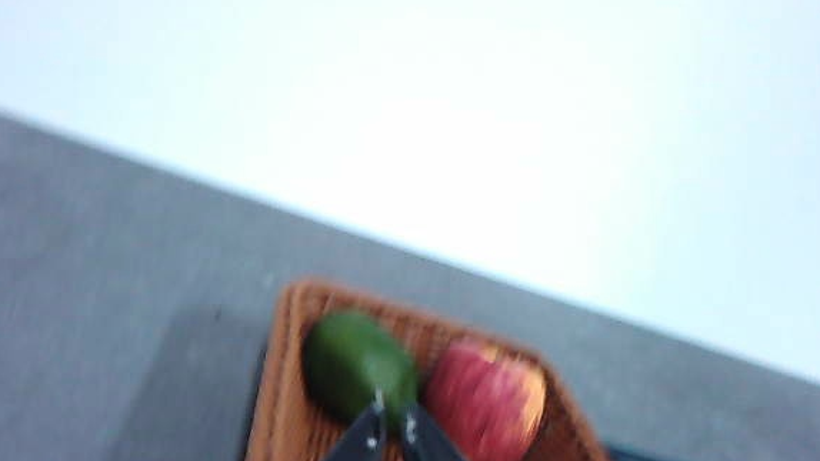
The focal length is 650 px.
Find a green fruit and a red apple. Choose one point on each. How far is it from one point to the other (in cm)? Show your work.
Green fruit: pixel (355, 361), depth ≈ 37.3 cm
Red apple: pixel (485, 397), depth ≈ 36.4 cm
Gap across the image ≈ 7.6 cm
Depth gap = 37.3 - 36.4 = 0.9 cm
Distance = sqrt(gap across the image^2 + depth gap^2) = sqrt(7.6^2 + 0.9^2) = 7.7 cm
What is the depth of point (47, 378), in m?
0.354
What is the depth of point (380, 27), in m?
0.672
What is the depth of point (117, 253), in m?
0.510
